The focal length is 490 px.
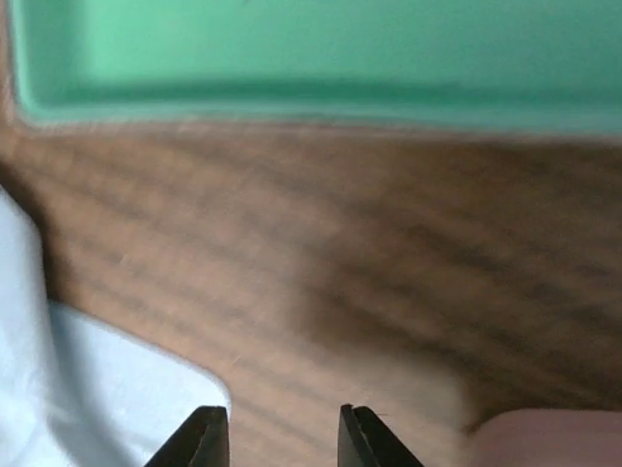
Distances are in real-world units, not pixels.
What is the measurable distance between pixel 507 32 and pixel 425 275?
2.08 inches

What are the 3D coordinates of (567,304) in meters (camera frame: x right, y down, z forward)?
(0.056, 0.016, 0.111)

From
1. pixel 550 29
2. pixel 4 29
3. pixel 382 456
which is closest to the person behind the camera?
pixel 382 456

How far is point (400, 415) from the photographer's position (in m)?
0.122

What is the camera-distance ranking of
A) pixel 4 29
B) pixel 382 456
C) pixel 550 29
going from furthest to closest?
pixel 4 29 → pixel 550 29 → pixel 382 456

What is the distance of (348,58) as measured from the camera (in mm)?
109

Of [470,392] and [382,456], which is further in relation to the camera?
[470,392]

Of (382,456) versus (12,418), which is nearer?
(382,456)

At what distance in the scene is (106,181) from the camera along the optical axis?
12.6 cm

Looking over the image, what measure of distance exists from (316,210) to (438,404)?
5.5cm

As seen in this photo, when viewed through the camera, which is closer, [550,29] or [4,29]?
[550,29]

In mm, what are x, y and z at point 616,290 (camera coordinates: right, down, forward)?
(65, 12, 109)

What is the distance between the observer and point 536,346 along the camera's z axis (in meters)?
0.113

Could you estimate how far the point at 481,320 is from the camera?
11.5 centimetres

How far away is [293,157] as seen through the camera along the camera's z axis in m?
0.116

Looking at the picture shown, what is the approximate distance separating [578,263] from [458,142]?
1.44 inches

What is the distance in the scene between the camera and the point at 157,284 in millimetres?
128

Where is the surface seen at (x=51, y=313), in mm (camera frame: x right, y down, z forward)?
(-75, 23, 135)

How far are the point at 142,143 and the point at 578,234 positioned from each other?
0.103m

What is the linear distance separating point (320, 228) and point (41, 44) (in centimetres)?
7.7

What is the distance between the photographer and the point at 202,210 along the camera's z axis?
0.402 feet

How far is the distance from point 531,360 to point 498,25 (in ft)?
0.237

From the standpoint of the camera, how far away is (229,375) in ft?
0.421
